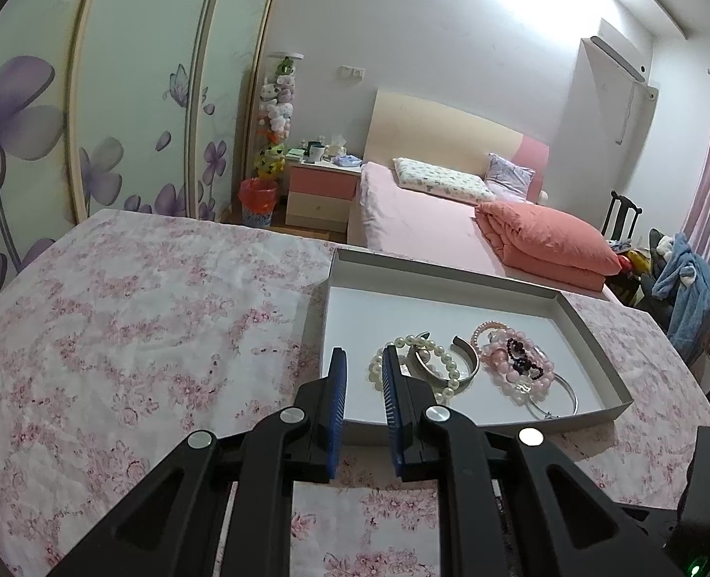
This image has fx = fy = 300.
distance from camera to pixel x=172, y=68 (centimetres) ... 82
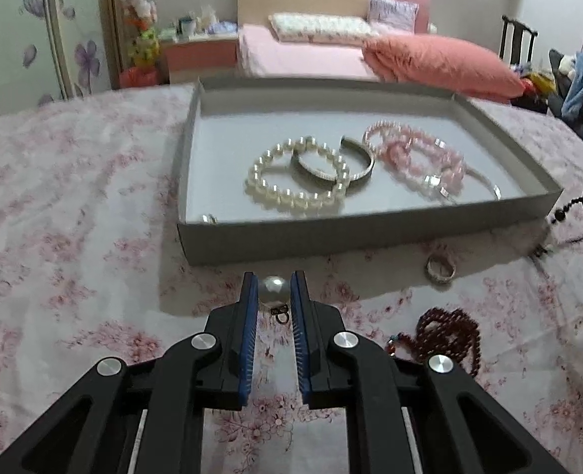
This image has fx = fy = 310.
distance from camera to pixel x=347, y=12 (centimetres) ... 173
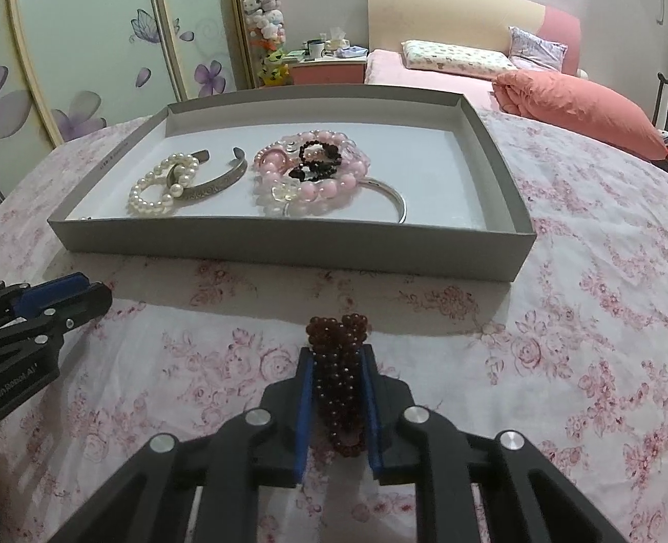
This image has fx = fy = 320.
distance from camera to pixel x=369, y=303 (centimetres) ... 15
